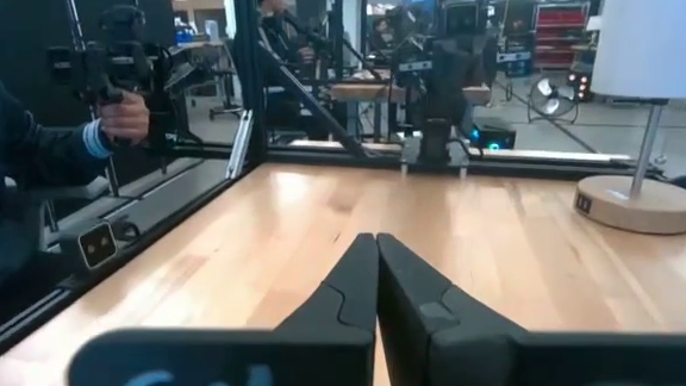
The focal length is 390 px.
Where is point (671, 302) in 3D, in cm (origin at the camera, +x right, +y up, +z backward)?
(31.1, -10.4, -37.3)

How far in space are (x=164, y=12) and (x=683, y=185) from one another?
3227mm

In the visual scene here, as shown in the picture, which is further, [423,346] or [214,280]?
[214,280]

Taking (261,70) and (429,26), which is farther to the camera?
(261,70)

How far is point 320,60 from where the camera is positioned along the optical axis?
2.016 m

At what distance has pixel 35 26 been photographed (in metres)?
1.918

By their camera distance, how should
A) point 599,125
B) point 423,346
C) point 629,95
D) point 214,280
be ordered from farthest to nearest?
1. point 599,125
2. point 629,95
3. point 214,280
4. point 423,346

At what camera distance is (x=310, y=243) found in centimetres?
48.2

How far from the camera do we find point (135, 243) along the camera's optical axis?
462 millimetres

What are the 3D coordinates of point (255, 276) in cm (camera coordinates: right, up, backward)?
(-9.4, -9.0, -41.4)

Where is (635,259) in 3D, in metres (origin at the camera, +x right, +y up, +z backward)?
(0.331, -0.075, -0.445)

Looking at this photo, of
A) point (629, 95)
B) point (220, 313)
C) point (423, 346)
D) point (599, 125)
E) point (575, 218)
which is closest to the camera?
point (423, 346)

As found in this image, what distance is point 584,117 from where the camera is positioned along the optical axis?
3.876 meters

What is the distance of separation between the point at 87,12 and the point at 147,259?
8.034 feet

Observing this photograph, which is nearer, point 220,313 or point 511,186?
point 220,313

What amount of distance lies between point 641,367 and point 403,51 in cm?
54.7

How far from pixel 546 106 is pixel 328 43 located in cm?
297.2

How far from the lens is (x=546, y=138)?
320.0 cm

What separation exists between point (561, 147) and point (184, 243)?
3.175 metres

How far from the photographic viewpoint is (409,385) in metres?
0.073

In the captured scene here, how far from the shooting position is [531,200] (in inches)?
23.82

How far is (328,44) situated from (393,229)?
5.659ft

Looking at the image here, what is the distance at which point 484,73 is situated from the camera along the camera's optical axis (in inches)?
19.84
